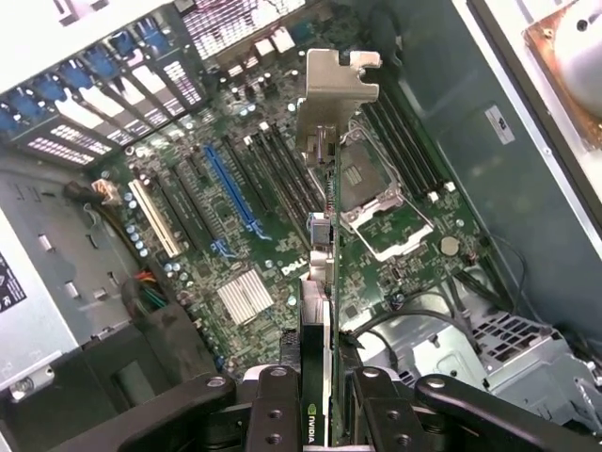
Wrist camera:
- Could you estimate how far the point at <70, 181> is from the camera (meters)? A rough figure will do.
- It's about 0.34 meters away.
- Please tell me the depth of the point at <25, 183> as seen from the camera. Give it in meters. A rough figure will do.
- Maybe 0.28 meters.
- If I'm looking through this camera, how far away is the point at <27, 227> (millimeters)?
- I'd estimate 250 millimeters.
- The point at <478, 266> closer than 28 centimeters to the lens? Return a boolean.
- false
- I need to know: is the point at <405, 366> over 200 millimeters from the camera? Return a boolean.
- true
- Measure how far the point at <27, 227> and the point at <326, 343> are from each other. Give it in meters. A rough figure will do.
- Estimated: 0.23 meters.
